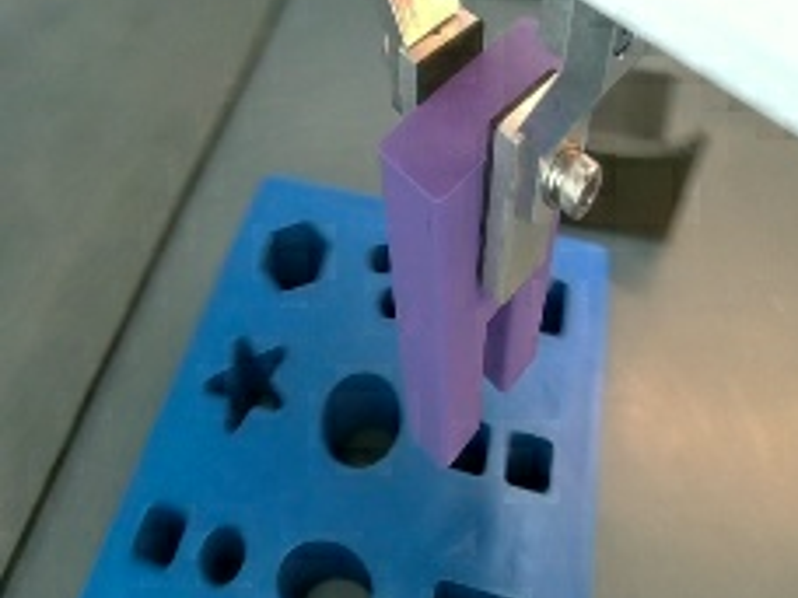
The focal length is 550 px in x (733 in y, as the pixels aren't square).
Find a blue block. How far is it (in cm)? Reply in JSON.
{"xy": [281, 463], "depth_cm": 28.1}
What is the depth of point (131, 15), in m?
0.371
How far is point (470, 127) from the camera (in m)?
0.132
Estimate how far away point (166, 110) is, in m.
0.406
